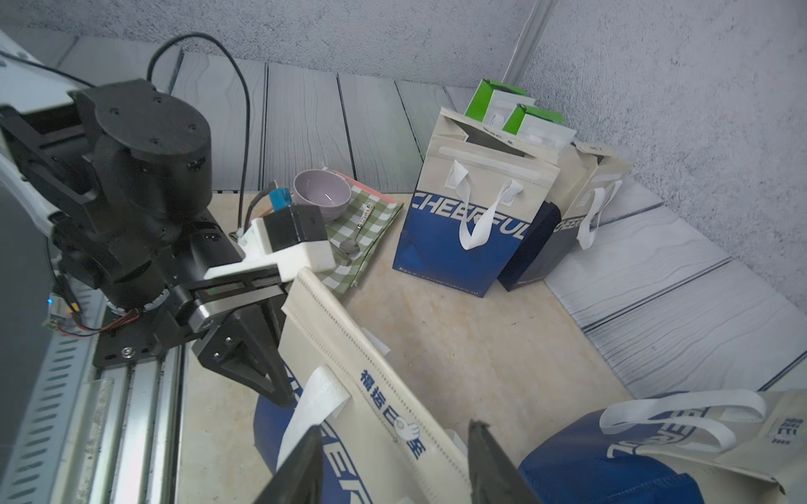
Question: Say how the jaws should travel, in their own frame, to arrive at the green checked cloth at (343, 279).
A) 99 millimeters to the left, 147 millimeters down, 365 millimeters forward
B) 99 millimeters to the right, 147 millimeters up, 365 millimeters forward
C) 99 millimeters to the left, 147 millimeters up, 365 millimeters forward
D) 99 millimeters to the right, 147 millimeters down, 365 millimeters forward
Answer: A

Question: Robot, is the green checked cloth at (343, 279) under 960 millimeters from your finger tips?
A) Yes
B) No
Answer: A

